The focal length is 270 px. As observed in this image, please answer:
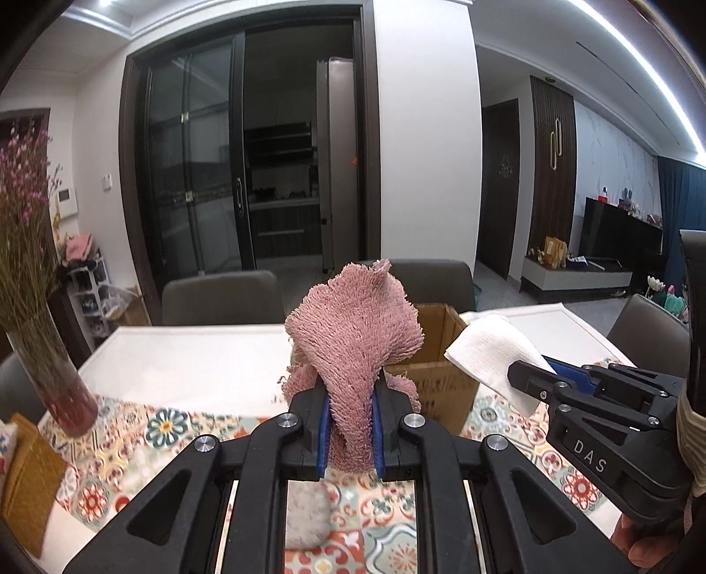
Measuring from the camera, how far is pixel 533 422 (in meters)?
0.34

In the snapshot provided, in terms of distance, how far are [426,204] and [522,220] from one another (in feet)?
5.66

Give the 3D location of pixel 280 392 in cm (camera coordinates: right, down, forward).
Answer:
(-12.3, 16.3, 45.0)

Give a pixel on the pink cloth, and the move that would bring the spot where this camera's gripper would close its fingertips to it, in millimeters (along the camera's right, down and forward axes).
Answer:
(353, 335), offset (2, -20, -19)

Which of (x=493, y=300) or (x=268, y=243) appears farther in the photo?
(x=268, y=243)

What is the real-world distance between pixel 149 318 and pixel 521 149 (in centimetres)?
361.7

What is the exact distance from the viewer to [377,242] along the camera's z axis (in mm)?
1426

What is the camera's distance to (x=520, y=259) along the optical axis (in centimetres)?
244.6

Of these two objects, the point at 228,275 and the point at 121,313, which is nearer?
the point at 228,275

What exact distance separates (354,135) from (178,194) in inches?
43.12

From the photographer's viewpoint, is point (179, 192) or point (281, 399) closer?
point (281, 399)

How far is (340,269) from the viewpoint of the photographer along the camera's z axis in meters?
1.71

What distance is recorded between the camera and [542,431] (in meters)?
0.32

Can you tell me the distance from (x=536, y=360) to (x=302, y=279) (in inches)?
108.18

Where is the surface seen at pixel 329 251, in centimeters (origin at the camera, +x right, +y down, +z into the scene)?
(-12.8, -30.3, 167.8)

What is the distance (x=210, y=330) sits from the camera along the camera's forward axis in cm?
63.3

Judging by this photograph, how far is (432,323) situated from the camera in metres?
0.42

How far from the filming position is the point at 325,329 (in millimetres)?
112
